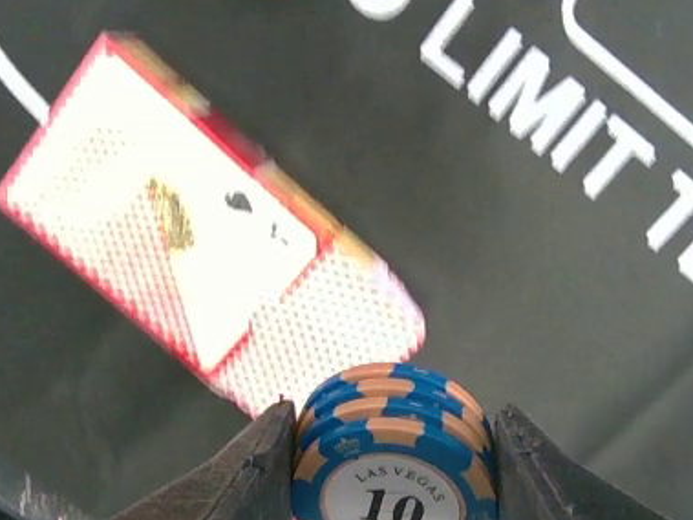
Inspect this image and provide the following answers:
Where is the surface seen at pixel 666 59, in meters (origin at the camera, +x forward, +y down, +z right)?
(0.211, -0.060, 0.095)

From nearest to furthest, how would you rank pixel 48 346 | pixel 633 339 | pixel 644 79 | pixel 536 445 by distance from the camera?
pixel 536 445 → pixel 644 79 → pixel 633 339 → pixel 48 346

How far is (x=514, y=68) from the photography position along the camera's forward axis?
8.66 inches

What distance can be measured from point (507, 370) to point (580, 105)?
9.1 centimetres

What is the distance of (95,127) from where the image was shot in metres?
0.23

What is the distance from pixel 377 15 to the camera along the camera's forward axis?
0.733 ft

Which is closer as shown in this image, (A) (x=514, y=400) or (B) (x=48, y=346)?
(A) (x=514, y=400)

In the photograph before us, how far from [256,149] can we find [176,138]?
2.6 centimetres

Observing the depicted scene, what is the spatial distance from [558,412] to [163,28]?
183mm

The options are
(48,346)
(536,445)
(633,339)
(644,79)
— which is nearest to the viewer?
(536,445)

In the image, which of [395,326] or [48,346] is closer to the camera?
[395,326]

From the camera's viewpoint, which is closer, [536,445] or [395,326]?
[536,445]

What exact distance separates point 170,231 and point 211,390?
69mm

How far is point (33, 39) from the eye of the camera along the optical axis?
0.24 meters

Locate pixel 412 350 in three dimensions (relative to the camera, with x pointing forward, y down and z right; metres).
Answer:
(0.230, 0.029, 0.021)

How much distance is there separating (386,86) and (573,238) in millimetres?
77

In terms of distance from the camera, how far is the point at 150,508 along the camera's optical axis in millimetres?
90

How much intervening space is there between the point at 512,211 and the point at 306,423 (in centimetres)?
12.4

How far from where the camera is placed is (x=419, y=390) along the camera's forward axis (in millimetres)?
129

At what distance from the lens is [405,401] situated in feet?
0.42

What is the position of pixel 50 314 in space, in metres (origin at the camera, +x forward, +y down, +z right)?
(0.271, 0.020, -0.108)

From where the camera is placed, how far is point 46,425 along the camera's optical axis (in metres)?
0.28

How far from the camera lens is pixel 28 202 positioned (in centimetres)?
23.6
